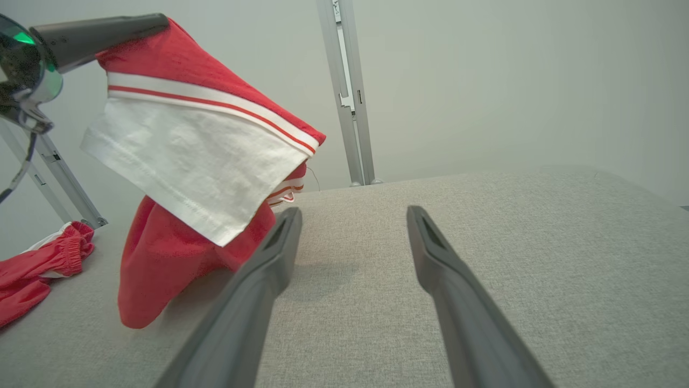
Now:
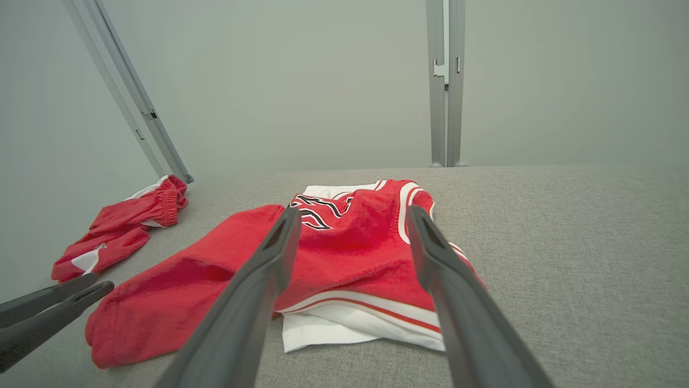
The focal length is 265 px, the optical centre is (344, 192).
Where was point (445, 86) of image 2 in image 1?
[352, 113]
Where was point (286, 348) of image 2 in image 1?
hidden
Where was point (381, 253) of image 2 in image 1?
hidden
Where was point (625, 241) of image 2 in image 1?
[474, 233]
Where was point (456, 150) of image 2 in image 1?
[370, 169]
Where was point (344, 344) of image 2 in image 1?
hidden
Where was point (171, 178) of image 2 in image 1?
[75, 224]
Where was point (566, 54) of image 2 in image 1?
[443, 84]
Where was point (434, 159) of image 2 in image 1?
[353, 179]
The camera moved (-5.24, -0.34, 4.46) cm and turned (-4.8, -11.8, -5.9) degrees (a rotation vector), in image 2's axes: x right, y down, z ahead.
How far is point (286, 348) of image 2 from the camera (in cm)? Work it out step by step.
In image 1: hidden, so can't triangulate
Estimated depth ≈ 21.6 cm
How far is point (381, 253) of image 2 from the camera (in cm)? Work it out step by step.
In image 1: hidden, so can't triangulate
Estimated depth ≈ 24.9 cm
